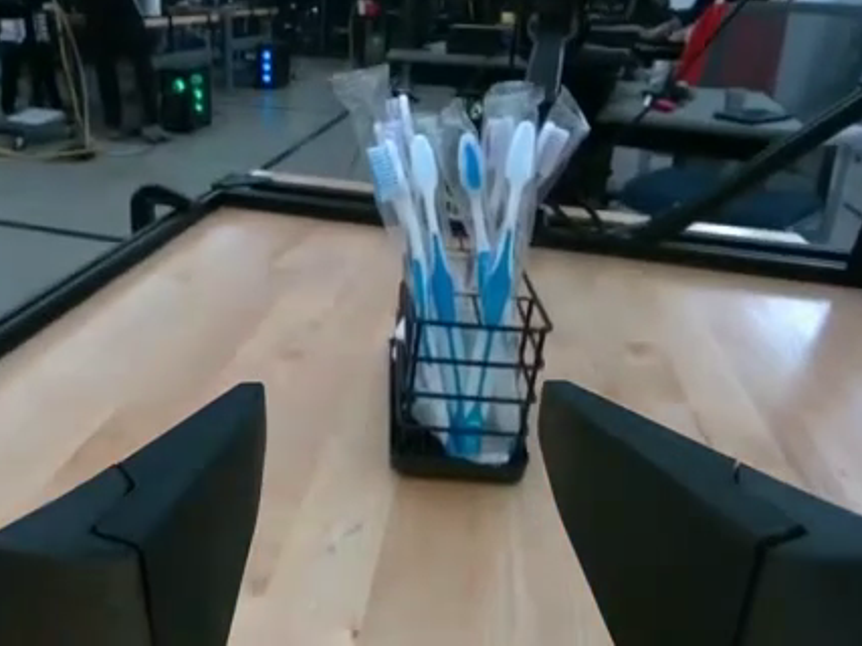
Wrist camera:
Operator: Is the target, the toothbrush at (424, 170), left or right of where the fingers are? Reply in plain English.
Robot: To center on the toothbrush at (424, 170), the arm must translate right.
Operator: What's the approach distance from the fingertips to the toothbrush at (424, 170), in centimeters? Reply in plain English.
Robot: The forward offset of the toothbrush at (424, 170) from the gripper's fingertips along the tool axis is 24.9 centimetres.
